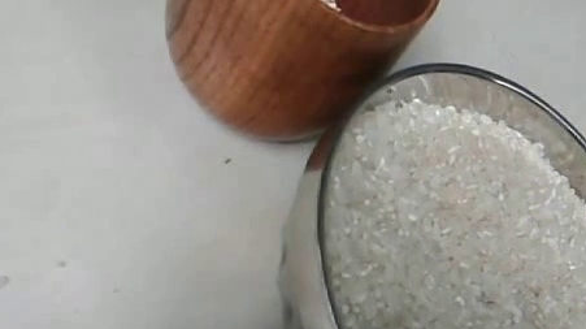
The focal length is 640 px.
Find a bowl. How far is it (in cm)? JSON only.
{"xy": [276, 61], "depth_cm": 18.5}
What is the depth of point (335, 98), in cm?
20.1
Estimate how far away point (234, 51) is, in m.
0.19
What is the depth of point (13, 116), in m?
0.20
